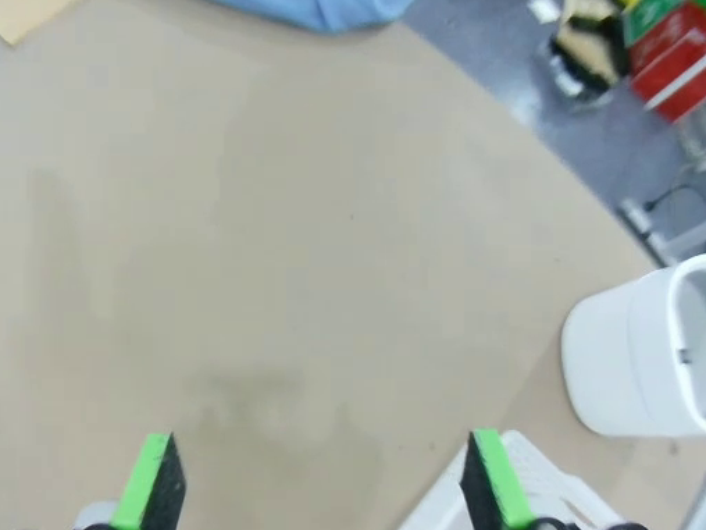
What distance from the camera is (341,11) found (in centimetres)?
43.6

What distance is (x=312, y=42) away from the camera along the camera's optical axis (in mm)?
452

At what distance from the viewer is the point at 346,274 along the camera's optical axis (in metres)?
0.40

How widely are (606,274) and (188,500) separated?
0.42 m

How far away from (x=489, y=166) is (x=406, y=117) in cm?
9.0

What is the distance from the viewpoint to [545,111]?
1.67 meters

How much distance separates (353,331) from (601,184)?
1585 millimetres

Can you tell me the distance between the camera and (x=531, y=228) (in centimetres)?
44.8

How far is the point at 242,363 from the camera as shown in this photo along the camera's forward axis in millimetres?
359

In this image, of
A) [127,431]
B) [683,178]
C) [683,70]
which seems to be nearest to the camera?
[127,431]

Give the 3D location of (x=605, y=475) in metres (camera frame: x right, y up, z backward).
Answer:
(0.237, -0.190, -0.400)

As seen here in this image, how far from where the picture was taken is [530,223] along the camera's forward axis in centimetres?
45.0

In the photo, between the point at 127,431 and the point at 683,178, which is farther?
the point at 683,178

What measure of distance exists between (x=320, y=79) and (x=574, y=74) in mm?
1550

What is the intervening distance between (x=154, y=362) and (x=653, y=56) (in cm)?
213.9

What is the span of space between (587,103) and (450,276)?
160.4 centimetres

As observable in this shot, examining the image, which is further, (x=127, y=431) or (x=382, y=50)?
(x=382, y=50)

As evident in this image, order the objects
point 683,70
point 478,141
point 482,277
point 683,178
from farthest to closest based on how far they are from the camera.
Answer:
point 683,178, point 683,70, point 478,141, point 482,277

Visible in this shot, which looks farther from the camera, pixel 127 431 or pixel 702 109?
pixel 702 109

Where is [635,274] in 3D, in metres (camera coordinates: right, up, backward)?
(0.293, -0.006, -0.468)

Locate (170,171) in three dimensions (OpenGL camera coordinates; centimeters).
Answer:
(-14.7, 7.7, -38.6)

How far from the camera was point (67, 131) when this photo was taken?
1.233ft

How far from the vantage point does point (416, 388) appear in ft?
1.26
